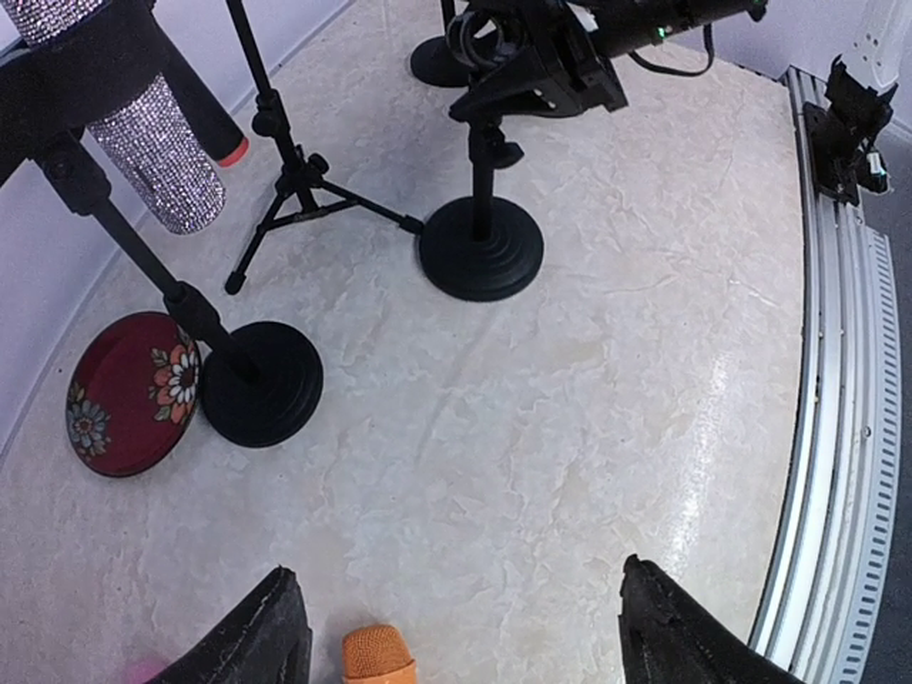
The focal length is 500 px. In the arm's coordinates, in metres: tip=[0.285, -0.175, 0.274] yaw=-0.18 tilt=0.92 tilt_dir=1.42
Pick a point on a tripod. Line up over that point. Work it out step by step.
Tripod: pixel (302, 171)
Spot straight below the gripper: (479, 581)
Offset right in the image ≈ -0.146 m
Offset up in the image ≈ 0.331 m
Image right, in the arm's axes = (cos(yaw), sin(yaw)) = (cos(-0.18), sin(-0.18)) = (0.984, -0.179)
Image up, in the arm's axes = (-sin(yaw), cos(yaw)) = (0.179, 0.984)
Move = offset right × image right + offset up × image up = -0.146 × (0.984, -0.179) + 0.331 × (0.179, 0.984) = (-0.084, 0.352) m
Goal = tip + move = (0.285, -0.175) + (-0.084, 0.352) = (0.201, 0.177) m
Distance to move = √((-0.084)² + 0.352²) = 0.362 m
Lined up before the move (within 0.02 m)? 0.362 ≥ 0.02, so no
